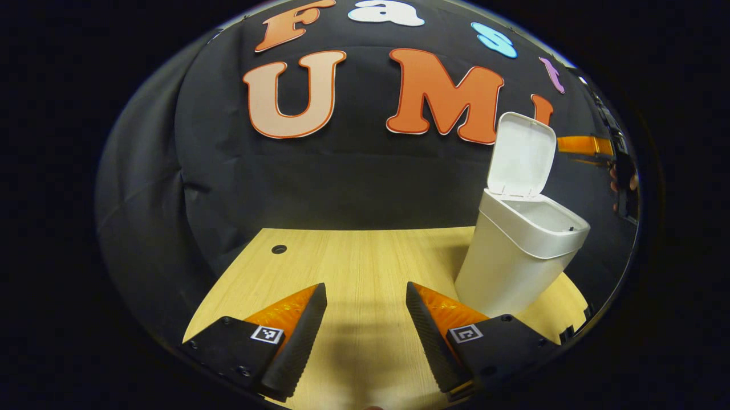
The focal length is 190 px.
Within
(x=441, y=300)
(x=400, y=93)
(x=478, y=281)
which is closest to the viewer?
(x=441, y=300)

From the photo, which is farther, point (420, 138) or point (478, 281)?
point (420, 138)

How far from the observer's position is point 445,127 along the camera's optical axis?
0.431 metres

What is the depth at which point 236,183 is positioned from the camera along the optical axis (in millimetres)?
506

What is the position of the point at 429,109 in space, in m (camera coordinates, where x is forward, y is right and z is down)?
(0.407, 0.175, -0.300)

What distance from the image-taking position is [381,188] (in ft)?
1.806

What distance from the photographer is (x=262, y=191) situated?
0.536 metres

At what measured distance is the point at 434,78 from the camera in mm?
346

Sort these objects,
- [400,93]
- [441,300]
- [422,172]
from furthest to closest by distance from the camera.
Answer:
1. [422,172]
2. [400,93]
3. [441,300]

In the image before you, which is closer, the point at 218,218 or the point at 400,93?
the point at 400,93

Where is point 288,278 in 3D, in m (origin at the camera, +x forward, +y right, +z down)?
(0.419, -0.198, 0.213)

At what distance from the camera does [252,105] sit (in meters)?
0.379

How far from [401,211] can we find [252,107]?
1.990 feet

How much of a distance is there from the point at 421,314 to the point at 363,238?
0.501m

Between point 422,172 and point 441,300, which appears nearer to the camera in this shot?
point 441,300

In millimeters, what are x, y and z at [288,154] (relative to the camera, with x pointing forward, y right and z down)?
(478, -219, -175)

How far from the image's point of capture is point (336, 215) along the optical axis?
60.1cm

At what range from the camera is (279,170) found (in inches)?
19.82

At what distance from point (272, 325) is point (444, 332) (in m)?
0.099

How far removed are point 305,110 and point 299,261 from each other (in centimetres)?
48.1

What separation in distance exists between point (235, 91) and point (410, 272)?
80.6cm

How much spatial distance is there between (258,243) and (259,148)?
1.187 feet

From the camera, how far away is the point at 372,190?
554 millimetres
